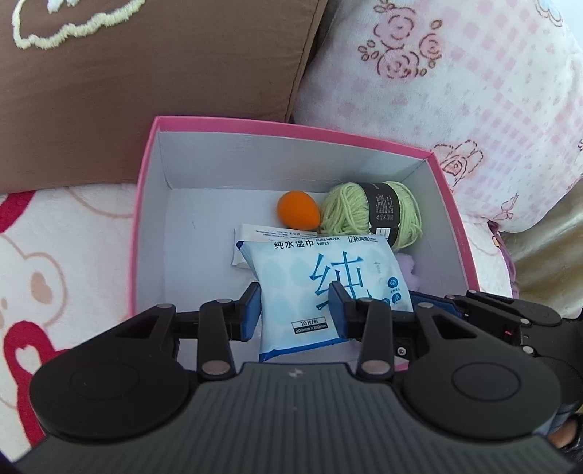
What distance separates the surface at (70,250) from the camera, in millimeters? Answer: 215 millimetres.
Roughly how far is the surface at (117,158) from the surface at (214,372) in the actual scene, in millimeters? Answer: 250 millimetres.
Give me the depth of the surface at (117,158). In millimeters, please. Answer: 226 millimetres.
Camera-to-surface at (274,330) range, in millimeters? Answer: 143 millimetres.
